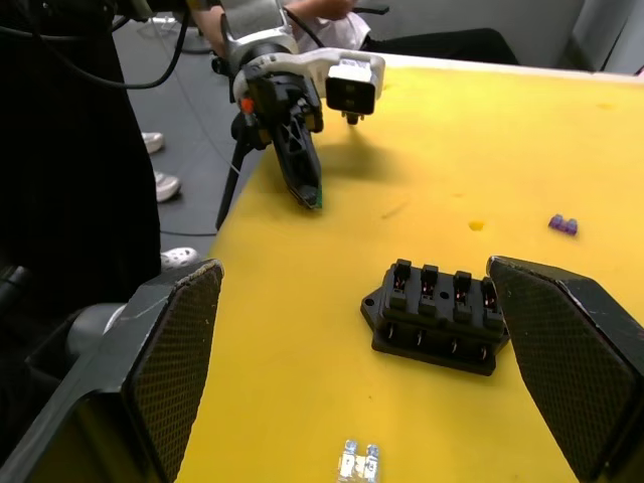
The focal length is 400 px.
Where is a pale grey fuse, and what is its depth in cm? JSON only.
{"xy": [359, 463], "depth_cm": 17.0}
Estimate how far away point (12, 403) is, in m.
0.27
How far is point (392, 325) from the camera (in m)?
0.21
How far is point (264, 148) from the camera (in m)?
0.34
